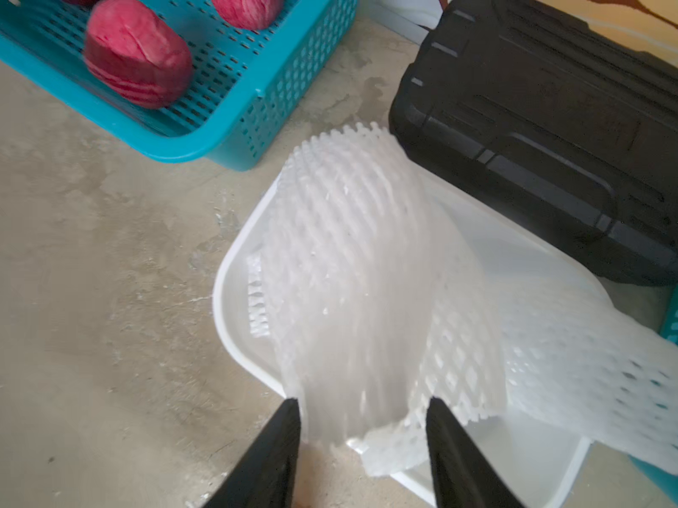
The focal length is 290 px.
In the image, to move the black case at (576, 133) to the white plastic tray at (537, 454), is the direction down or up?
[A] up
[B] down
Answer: B
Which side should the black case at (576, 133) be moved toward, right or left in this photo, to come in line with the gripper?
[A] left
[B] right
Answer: A
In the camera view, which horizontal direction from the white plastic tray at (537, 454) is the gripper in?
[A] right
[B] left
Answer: B
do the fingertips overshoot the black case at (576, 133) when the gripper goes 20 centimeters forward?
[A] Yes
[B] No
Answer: A
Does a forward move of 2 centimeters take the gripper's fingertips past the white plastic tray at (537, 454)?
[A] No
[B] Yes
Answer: A
